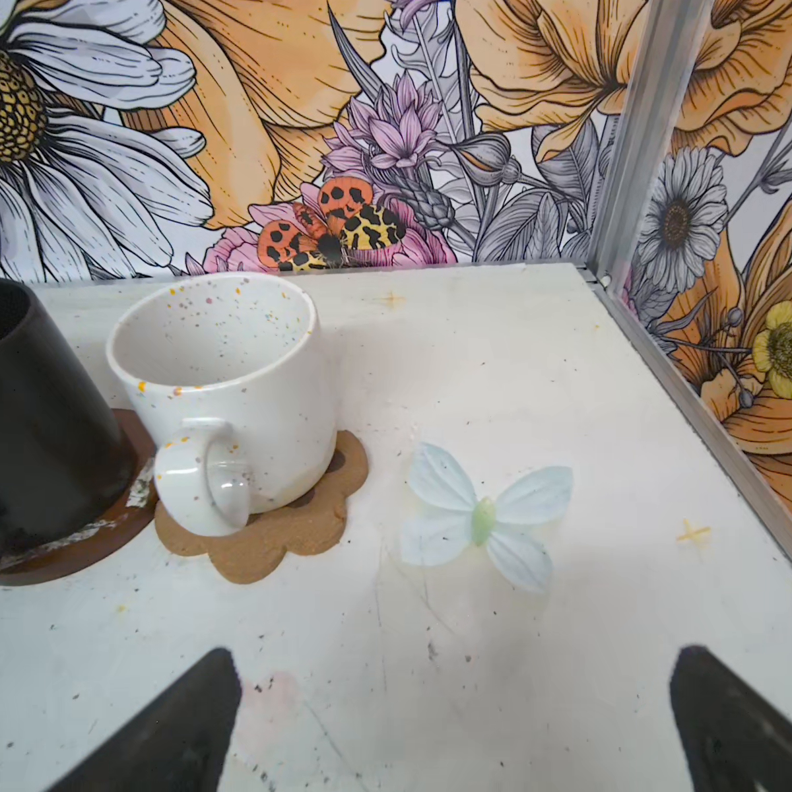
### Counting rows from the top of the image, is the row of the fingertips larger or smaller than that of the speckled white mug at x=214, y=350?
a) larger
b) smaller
a) larger

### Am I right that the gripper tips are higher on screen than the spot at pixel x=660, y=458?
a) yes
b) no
b) no

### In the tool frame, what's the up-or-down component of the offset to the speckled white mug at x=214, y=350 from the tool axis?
up 0.7 centimeters

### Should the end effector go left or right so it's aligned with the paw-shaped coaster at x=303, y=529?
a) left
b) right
a) left

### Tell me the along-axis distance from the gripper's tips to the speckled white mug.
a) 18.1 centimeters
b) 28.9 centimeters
a) 18.1 centimeters

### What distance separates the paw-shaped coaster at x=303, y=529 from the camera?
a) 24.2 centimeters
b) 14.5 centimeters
a) 24.2 centimeters

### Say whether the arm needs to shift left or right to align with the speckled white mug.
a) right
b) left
b) left

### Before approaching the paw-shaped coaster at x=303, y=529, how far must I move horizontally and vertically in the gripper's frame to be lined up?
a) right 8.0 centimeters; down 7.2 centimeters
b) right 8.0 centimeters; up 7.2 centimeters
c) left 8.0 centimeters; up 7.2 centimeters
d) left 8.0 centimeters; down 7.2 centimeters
d) left 8.0 centimeters; down 7.2 centimeters

